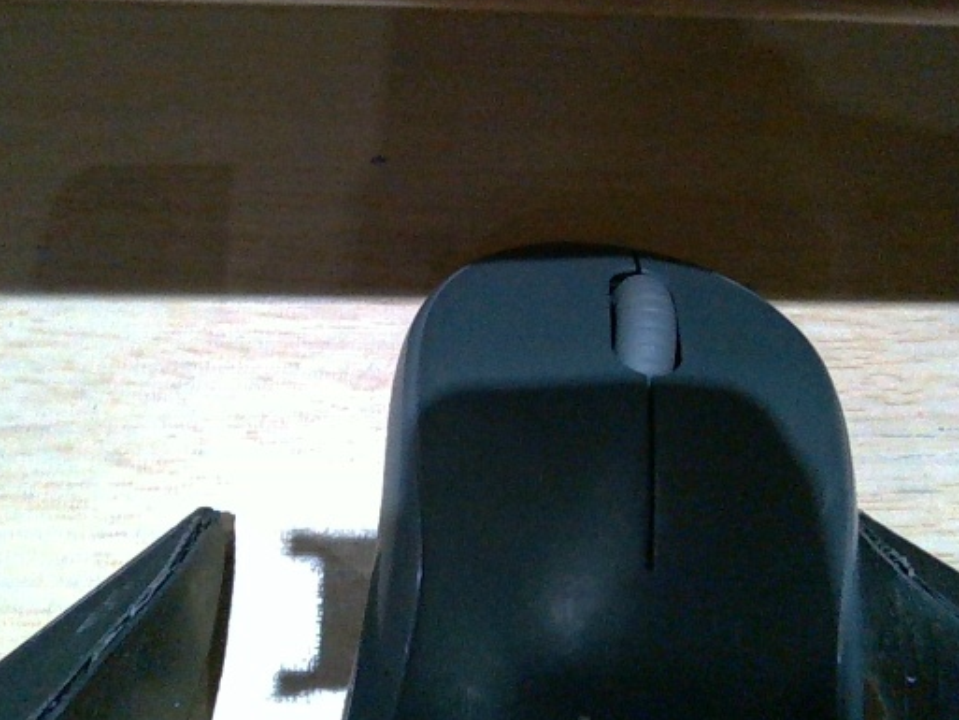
From the fingertips, the distance to the mouse @ (619, 552) comes to 2.0 centimetres.
